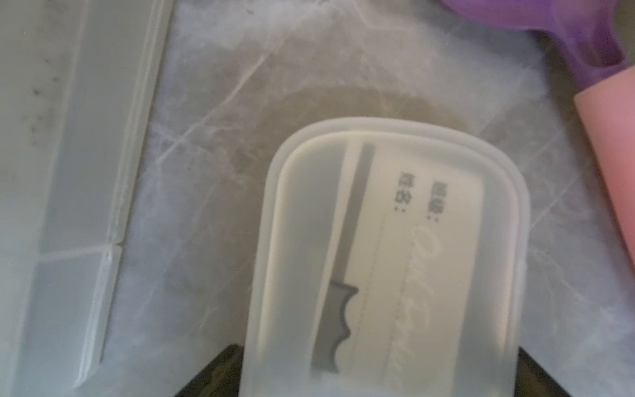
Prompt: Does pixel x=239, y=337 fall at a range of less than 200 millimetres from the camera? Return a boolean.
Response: True

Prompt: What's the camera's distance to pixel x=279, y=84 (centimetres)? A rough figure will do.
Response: 10 centimetres.

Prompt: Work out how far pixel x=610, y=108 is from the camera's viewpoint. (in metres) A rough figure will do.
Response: 0.07 metres.

